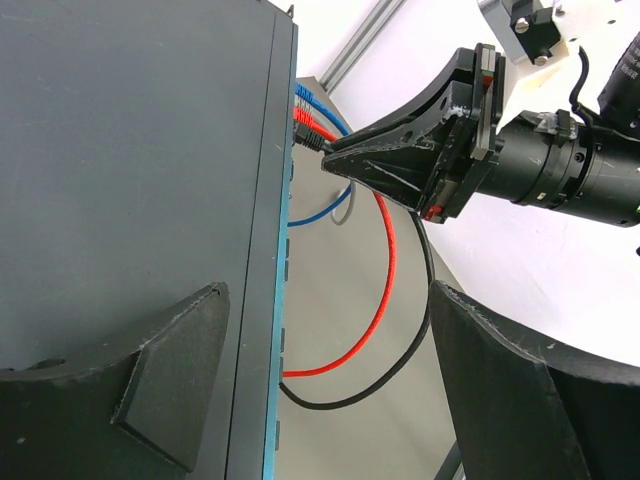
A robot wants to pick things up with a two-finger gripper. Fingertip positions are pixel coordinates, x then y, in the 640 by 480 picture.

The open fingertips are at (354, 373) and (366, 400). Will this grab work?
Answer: No

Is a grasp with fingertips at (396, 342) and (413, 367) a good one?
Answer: Yes

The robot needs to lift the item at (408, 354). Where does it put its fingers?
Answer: [[391, 354], [403, 371]]

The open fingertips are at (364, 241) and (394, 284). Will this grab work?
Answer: Yes

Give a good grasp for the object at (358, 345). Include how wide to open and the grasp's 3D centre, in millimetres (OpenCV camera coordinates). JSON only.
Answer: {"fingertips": [[365, 245], [415, 294]], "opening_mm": 71, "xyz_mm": [64, 29, 380]}

